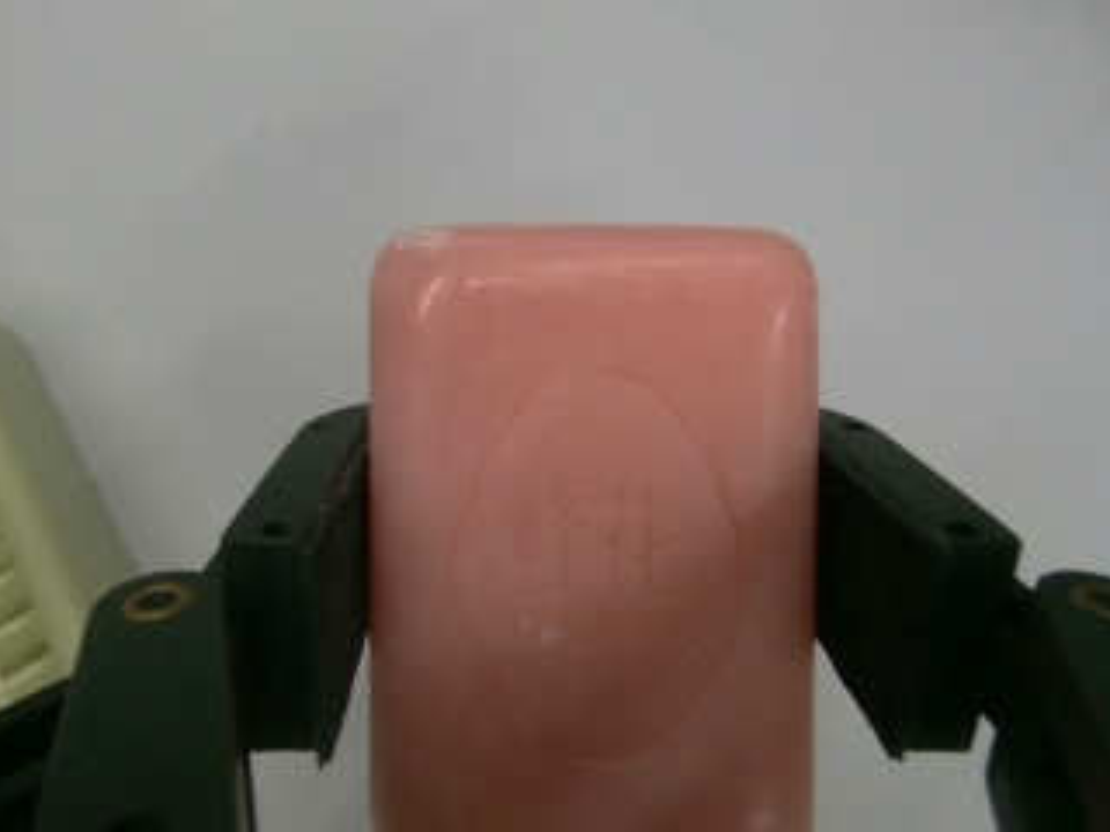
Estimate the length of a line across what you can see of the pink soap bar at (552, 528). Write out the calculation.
Real size ≈ 4.9 cm
Endpoints: (372, 528), (813, 528)
Size in the image = 813 − 372 = 441 px
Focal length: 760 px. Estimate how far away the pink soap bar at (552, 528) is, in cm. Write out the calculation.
Distance from the camera = focal length × real size ÷ size in the image = 760 × 4.9 ÷ 441 = 8.4 cm
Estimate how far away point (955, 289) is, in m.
0.195
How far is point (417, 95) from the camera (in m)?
0.212
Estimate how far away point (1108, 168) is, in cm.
21.0
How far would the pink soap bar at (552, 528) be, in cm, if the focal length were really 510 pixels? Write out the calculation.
Distance from the camera = focal length × real size ÷ size in the image = 510 × 4.9 ÷ 441 = 5.7 cm
